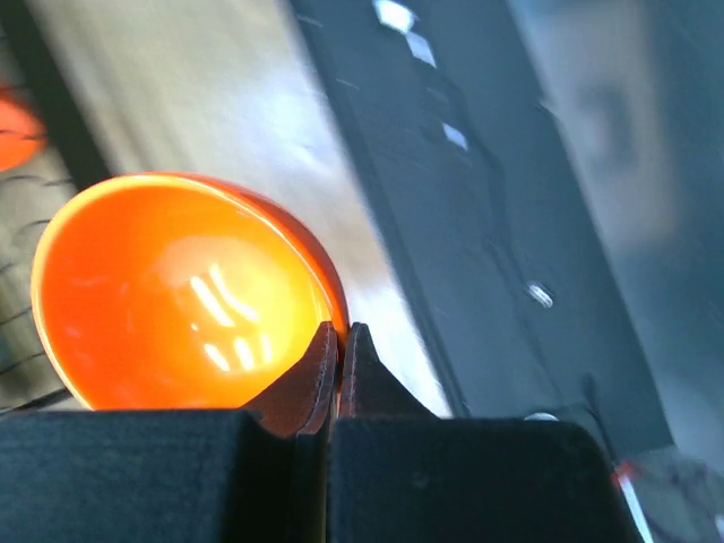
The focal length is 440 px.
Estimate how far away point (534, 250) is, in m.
0.290
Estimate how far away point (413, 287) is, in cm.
30.8
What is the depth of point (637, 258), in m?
0.281
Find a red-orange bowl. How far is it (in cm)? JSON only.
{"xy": [170, 293], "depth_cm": 17.1}
